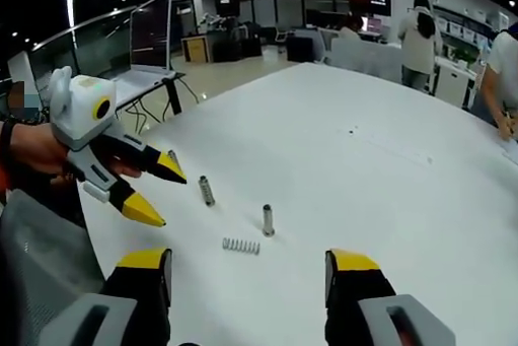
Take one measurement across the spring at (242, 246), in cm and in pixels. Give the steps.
Actual span ≈ 5.3 cm
Edges: (222, 243), (260, 249)
Span in pixels = √((260 − 222)² + (249 − 243)²) = 38 px
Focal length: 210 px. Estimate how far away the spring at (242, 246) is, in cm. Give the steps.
Distance = focal length × actual span / span in pixels = 210 × 5.3 / 38 = 29.3 cm
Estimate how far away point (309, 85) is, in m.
0.765
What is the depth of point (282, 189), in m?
0.363
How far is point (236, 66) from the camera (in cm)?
429.7
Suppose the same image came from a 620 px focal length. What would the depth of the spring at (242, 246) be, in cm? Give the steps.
Distance = focal length × actual span / span in pixels = 620 × 5.3 / 38 = 86.5 cm
